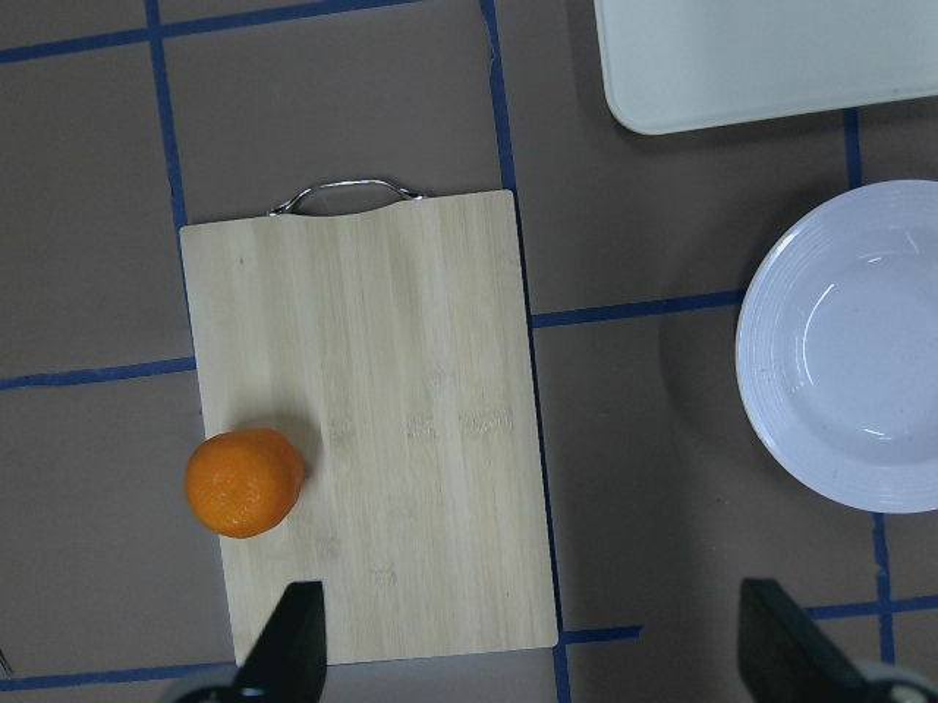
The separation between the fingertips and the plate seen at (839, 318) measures 41.0 cm.
